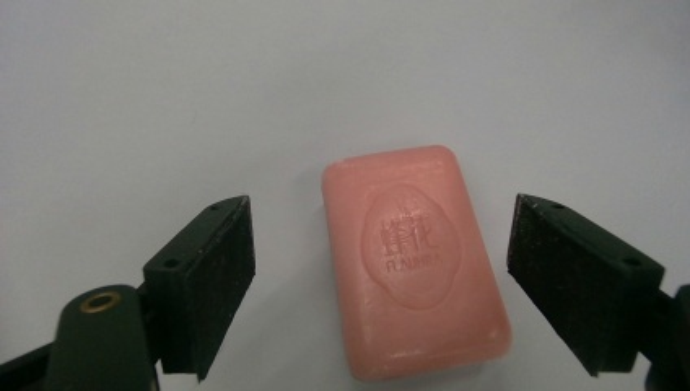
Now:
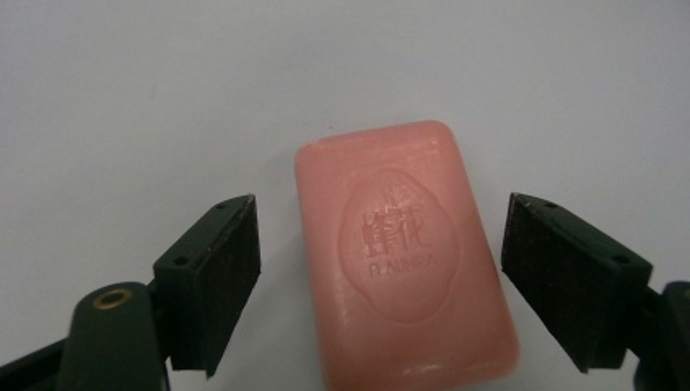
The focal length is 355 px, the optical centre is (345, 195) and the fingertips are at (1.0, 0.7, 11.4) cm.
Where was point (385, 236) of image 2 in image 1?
[399, 239]
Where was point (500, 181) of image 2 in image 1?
[498, 196]
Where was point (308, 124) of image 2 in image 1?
[330, 147]
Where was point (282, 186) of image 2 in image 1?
[308, 198]
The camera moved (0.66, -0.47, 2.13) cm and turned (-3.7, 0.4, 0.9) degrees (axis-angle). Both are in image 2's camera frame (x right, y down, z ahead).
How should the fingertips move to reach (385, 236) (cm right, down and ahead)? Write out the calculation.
Match in image 1: (399, 239)
Lens distortion: small
Corrected for the turn = (399, 239) rotated by (3.7, -0.4, -0.9) degrees = (397, 215)
Shift in y = 215 − 236 = -21 px
Pixels from centre = 215 − 195 = 20 px
Depth = (focal length × move down − pixels from centre × move ahead) ÷ shift = (355 × (-0.47) − 20 × 2.13) ÷ (-21) = (-166.85 − 42.6) ÷ (-21) = -209.45 ÷ (-21) = 10.0 cm
Right of the camera = (x − centre x) × depth ÷ focal length = (385 − 345) × 10.0 ÷ 355 = 1.1 cm
Down from the camera = (y − centre y) × depth ÷ focal length = (236 − 195) × 10.0 ÷ 355 = 1.2 cm
From the fingertips = (right, down, depth) − fingertips = (1.1, 1.2, 10.0) − (1.0, 0.7, 11.4) = (0.1, 0.5, -1.4) cm
Would the fingertips close on that exact spot? yes
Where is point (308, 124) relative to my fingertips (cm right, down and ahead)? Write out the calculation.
Match in image 1: (330, 147)
Lens distortion: small
Corrected for the turn = (330, 147) rotated by (3.7, -0.4, -0.9) degrees = (326, 124)
Shift in x = 326 − 308 = 18 px
Pixels from centre = 326 − 345 = -19 px
Depth = (focal length × move right − pixels from centre × move ahead) ÷ shift = (355 × 0.66 − (-19) × 2.13) ÷ 18 = (234.3 − (-40.47)) ÷ 18 = 274.77 ÷ 18 = 15.3 cm
Right of the camera = (x − centre x) × depth ÷ focal length = (308 − 345) × 15.3 ÷ 355 = -1.6 cm
Down from the camera = (y − centre y) × depth ÷ focal length = (124 − 195) × 15.3 ÷ 355 = -3.1 cm
From the fingertips = (right, down, depth) − fingertips = (-1.6, -3.1, 15.3) − (1.0, 0.7, 11.4) = (-2.6, -3.8, 3.9) cm
Would the fingertips close on that exact spot? no
